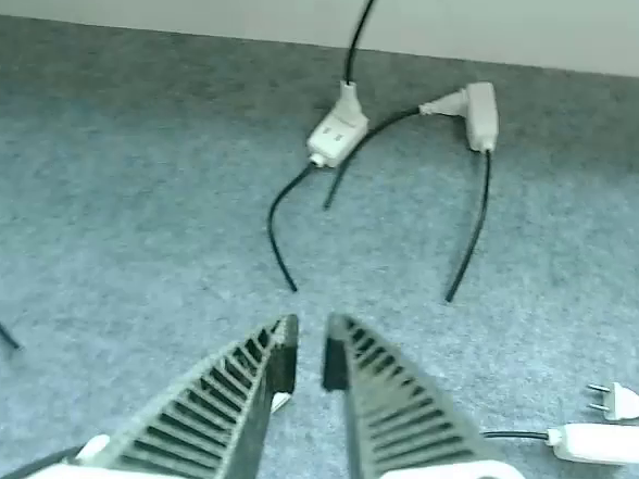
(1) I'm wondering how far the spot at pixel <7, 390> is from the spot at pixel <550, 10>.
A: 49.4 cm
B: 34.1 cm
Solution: A
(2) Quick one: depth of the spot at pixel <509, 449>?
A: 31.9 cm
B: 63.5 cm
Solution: A
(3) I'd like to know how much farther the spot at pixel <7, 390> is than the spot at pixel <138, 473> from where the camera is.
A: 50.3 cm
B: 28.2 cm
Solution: B
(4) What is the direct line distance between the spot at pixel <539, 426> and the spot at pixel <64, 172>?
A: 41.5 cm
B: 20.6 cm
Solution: A
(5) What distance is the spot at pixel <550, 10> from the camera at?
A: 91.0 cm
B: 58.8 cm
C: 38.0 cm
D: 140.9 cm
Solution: C
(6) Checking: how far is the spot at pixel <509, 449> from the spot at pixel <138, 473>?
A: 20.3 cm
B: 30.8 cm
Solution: B
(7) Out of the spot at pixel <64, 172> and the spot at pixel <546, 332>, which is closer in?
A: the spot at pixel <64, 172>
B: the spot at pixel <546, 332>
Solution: B
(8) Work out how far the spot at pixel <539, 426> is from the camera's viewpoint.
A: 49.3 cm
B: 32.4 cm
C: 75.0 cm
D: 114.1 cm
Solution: B
